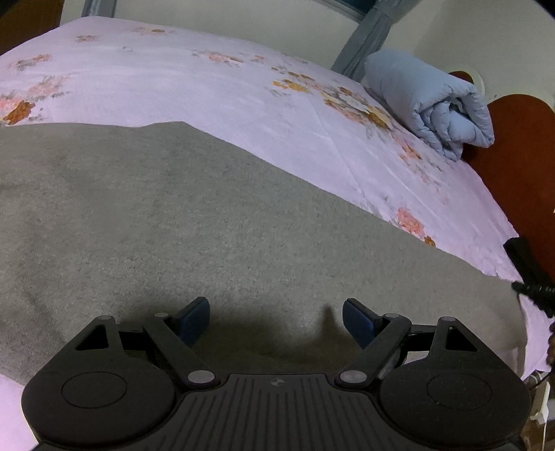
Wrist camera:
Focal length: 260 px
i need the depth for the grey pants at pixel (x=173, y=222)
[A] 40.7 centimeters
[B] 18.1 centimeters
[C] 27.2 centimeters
[B] 18.1 centimeters
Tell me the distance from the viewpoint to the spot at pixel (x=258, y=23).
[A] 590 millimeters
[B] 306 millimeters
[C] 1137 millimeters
[C] 1137 millimeters
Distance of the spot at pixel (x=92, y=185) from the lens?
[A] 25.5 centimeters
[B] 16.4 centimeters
[B] 16.4 centimeters
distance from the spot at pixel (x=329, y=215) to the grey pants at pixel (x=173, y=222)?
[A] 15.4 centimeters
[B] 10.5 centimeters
[A] 15.4 centimeters
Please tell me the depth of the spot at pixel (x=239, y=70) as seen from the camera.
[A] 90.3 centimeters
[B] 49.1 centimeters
[B] 49.1 centimeters
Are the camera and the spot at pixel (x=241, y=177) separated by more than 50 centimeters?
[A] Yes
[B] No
[B] No
